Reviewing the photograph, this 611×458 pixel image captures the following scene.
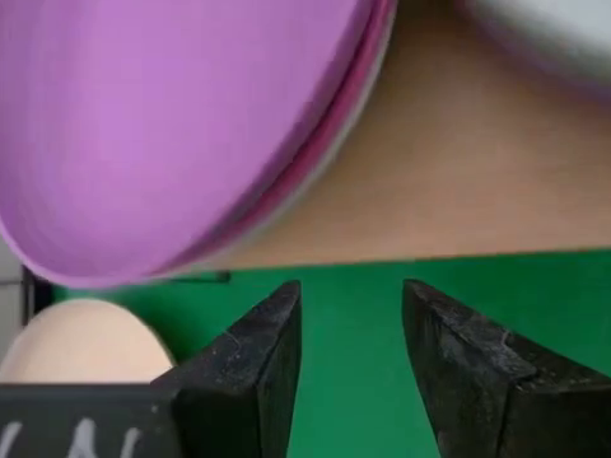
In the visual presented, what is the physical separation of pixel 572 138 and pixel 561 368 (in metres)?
0.082

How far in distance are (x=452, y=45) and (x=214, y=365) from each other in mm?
122

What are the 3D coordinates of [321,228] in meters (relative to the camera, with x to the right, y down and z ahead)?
(0.005, 0.000, 0.142)

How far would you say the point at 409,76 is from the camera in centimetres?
13.6

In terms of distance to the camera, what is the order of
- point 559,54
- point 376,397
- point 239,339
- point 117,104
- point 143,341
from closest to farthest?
point 239,339 → point 559,54 → point 117,104 → point 376,397 → point 143,341

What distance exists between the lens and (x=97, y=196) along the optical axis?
0.158 meters

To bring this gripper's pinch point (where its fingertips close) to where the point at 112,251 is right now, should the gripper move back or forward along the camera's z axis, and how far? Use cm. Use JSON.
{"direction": "forward", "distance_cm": 2.9}

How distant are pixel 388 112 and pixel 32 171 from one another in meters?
0.138

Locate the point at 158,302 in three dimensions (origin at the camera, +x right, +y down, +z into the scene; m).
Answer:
(-0.125, 0.062, 0.353)

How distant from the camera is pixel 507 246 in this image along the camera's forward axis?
0.391 feet

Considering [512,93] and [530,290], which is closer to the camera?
[512,93]

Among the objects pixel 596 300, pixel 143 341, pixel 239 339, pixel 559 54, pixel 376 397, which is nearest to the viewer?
pixel 239 339

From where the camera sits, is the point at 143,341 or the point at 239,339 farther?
the point at 143,341

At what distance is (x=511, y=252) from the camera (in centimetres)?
11.9

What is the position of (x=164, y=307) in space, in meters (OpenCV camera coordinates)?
(-0.119, 0.066, 0.350)

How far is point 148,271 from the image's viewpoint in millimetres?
117

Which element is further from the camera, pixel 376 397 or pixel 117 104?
pixel 376 397

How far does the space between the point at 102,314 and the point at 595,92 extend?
36.7 centimetres

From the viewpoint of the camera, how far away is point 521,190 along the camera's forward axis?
0.119 meters

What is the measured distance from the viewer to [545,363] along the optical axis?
0.062 m

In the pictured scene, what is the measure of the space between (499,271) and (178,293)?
247 mm

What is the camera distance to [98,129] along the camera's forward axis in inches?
6.57

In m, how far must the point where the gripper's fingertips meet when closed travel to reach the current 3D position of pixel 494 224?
0.050

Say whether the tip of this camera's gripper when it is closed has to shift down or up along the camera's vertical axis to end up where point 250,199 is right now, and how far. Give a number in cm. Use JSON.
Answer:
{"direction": "up", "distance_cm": 2.8}

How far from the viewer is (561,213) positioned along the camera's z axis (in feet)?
0.377

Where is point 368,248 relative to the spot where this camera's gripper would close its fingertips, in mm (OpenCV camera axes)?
(8, -14, 26)
